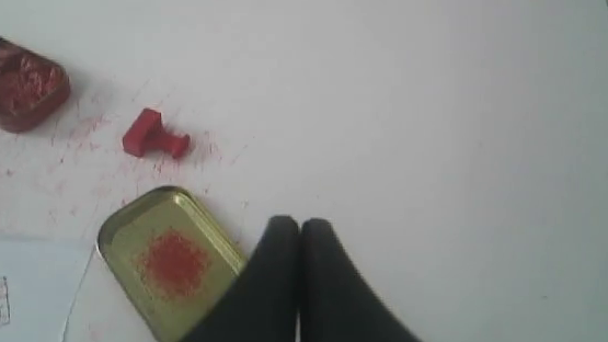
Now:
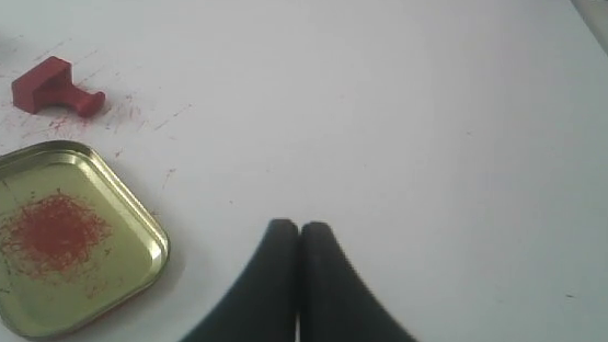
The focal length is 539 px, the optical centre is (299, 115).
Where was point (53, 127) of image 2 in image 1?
[156, 170]
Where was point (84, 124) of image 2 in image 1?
[178, 164]
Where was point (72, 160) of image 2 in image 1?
[175, 200]
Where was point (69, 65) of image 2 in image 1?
[159, 114]
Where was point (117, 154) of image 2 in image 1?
[206, 190]
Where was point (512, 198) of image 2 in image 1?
[511, 210]
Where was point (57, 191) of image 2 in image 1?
[170, 228]
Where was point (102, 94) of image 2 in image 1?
[187, 136]
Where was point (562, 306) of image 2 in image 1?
[539, 304]
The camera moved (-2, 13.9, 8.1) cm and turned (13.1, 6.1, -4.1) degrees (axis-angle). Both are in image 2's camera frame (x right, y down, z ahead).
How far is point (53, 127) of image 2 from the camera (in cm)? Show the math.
Match in image 1: (156, 170)
Lens distortion: small
Corrected for the turn = (156, 170) rotated by (-13.1, -6.1, 4.1) degrees = (75, 291)
Parallax in y = 291 - 127 = 164 px
Pixels from centre = 291 - 115 = 176 px
Depth = (focal length · move down - pixels from centre · move ahead) / parallax = (539 · 13.9 - 176 · 8.1) / 164 = (7492.1 - 1425.6) / 164 = 6066.5 / 164 = 37.0 cm
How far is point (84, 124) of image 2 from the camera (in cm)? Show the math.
Match in image 1: (178, 164)
Lens distortion: small
Corrected for the turn = (178, 164) rotated by (-13.1, -6.1, 4.1) degrees = (100, 285)
Parallax in y = 285 - 124 = 161 px
Pixels from centre = 285 - 115 = 170 px
Depth = (focal length · move down - pixels from centre · move ahead) / parallax = (539 · 13.9 - 170 · 8.1) / 161 = (7492.1 - 1377) / 161 = 6115.1 / 161 = 38.0 cm
